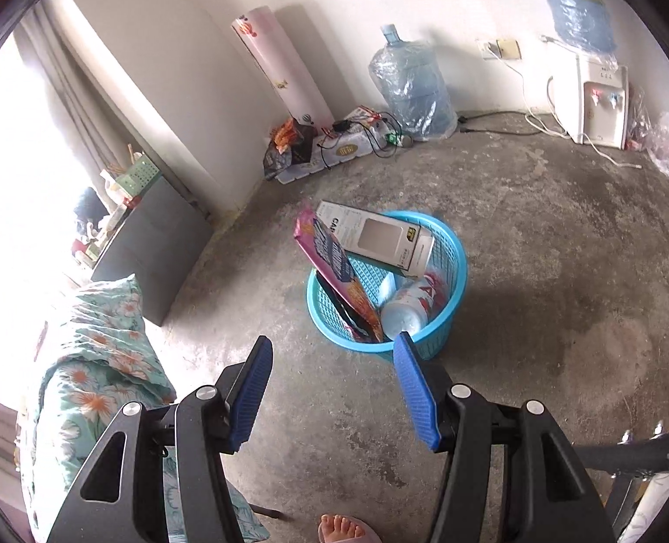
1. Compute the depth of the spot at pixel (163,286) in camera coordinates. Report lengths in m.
Around 1.037 meters
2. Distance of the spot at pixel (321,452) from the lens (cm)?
Around 46.7 centimeters
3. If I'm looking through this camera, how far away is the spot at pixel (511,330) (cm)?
Around 44.1 centimeters
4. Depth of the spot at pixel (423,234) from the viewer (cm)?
Around 41.9 centimeters
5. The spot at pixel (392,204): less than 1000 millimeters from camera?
Yes
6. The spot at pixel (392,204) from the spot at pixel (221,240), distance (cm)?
Around 80.6 centimeters
